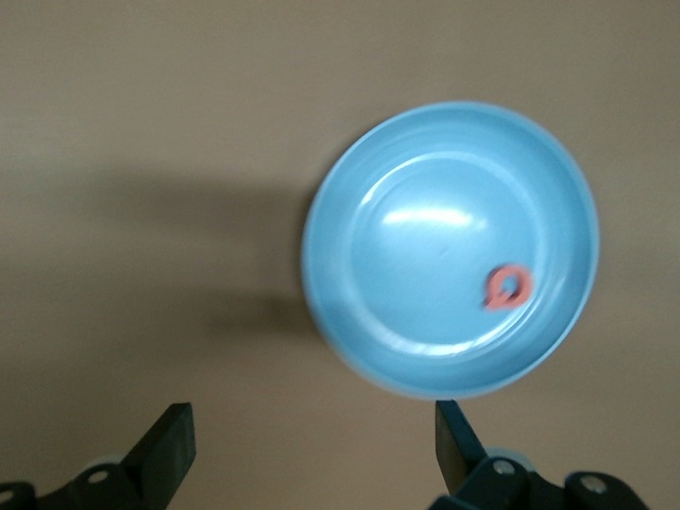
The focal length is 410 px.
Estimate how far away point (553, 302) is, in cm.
29.2
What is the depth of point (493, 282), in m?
0.293
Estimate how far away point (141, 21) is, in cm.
26.6
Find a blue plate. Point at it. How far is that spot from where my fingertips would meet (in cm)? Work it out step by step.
Where the fingertips would meet: at (315, 406), depth ~ 16.4 cm
Blue plate: at (371, 213), depth ~ 28.6 cm
Forward = object depth - fingertip depth = 28.6 - 16.4 = 12.2 cm
Right of the fingertips ~ 3.1 cm
Down from the fingertips ~ -9.0 cm
Straight-line distance = sqrt(forward**2 + right**2 + down**2) = sqrt(12.2**2 + 3.1**2 + (-9.0)**2) = 15.5 cm
